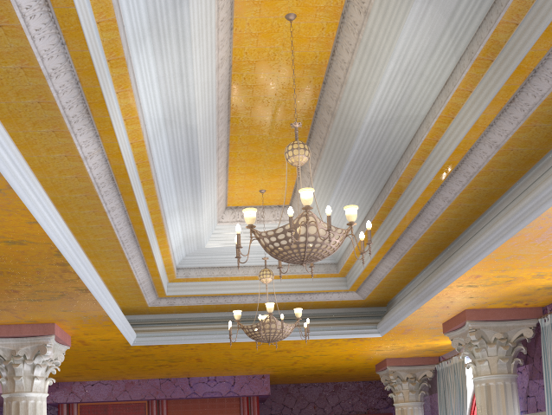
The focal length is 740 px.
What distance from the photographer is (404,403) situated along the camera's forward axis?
14420 mm

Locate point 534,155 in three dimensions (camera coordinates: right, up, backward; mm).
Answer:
(2169, 409, -6544)

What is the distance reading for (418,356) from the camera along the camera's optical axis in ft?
47.2

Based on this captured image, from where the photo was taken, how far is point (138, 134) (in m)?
6.46

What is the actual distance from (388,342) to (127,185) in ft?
22.6

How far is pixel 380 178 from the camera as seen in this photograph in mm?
8310

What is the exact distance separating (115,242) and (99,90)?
318 cm

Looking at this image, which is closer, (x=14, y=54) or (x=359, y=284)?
(x=14, y=54)

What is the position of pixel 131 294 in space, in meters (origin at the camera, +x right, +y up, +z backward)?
(-2.07, -1.23, -10.57)

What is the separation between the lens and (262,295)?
37.6 ft

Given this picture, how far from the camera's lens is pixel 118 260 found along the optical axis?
888 cm

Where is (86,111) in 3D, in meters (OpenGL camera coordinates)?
(-1.36, 0.67, -5.52)

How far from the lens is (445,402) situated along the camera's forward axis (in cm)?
1373

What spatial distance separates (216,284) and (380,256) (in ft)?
9.22

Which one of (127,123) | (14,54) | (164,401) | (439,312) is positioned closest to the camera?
(14,54)

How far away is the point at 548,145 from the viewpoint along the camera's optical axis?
6355mm

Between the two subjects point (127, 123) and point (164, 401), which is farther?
point (164, 401)

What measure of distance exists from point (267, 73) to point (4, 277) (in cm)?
321

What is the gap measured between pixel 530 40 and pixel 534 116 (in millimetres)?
892

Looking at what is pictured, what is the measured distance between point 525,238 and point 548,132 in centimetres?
114

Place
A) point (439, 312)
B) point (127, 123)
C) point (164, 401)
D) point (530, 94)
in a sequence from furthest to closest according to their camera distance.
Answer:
1. point (164, 401)
2. point (439, 312)
3. point (127, 123)
4. point (530, 94)

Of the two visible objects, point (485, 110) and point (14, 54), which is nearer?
point (14, 54)

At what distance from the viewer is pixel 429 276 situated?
9.56m
